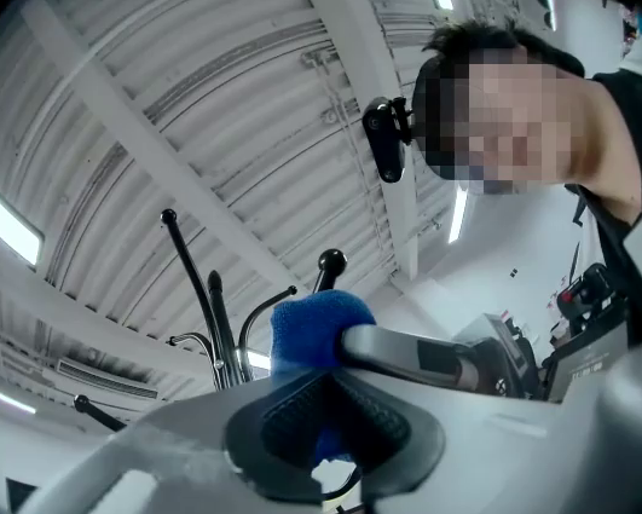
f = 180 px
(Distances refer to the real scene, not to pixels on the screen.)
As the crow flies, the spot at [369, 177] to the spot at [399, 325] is 2.44 m.
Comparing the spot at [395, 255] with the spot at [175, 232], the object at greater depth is the spot at [395, 255].
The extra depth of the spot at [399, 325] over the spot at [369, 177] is 0.97 m.
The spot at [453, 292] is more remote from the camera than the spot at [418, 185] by 0.53 m.
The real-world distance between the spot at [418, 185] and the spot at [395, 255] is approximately 1.19 m.
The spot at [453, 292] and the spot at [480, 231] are 1.56 m apart.
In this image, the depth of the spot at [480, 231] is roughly 3.15 m.
